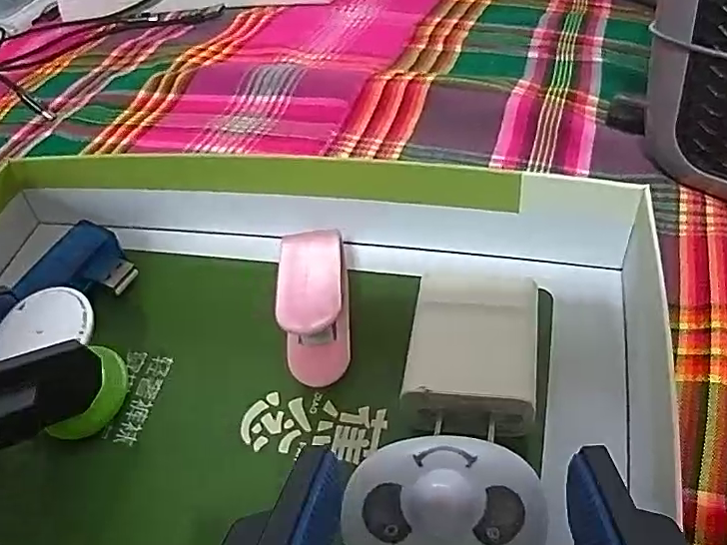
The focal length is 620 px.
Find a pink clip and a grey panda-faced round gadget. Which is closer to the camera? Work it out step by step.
Pink clip: pixel (311, 280), depth ≈ 16.1 cm
Grey panda-faced round gadget: pixel (443, 519), depth ≈ 12.1 cm
Compare the depths: 12.1 < 16.1
Answer: grey panda-faced round gadget
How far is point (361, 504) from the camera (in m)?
0.127
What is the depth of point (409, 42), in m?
0.318
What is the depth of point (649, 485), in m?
0.128
